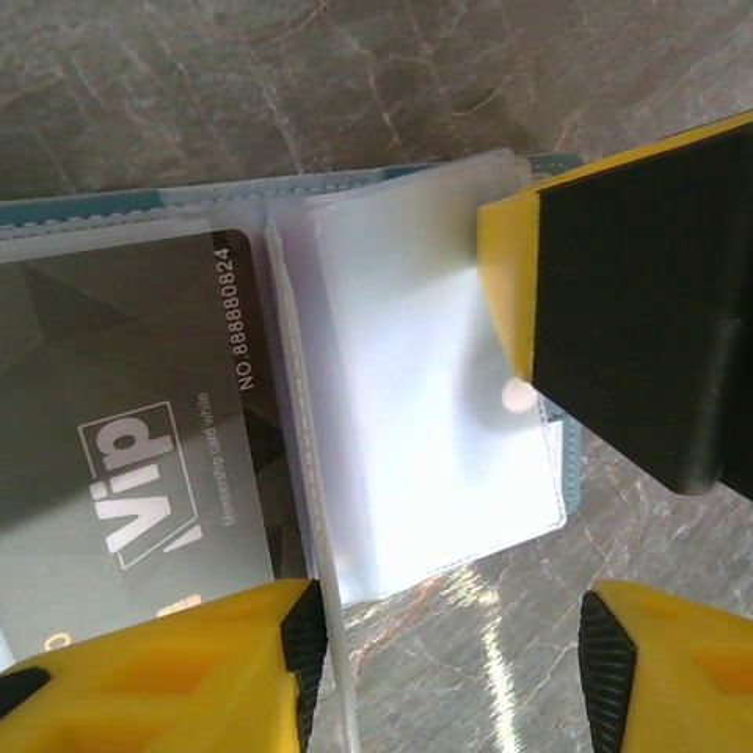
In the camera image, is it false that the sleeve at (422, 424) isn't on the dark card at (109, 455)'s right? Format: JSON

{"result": "yes"}

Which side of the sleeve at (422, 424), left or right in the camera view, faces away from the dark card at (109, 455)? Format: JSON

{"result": "right"}

